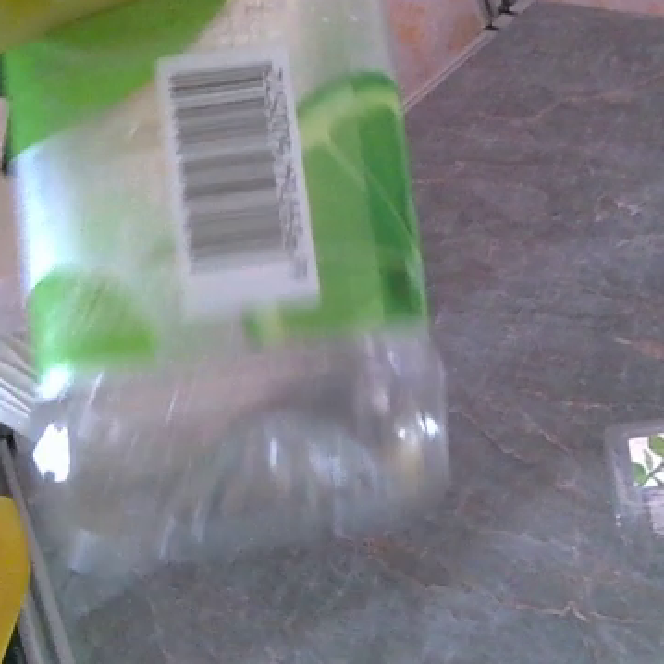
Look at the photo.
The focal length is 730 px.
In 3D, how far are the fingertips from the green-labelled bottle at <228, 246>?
42 mm away.
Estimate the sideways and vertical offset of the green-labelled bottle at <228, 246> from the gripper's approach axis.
Move the gripper 20 mm to the left and 34 mm up.
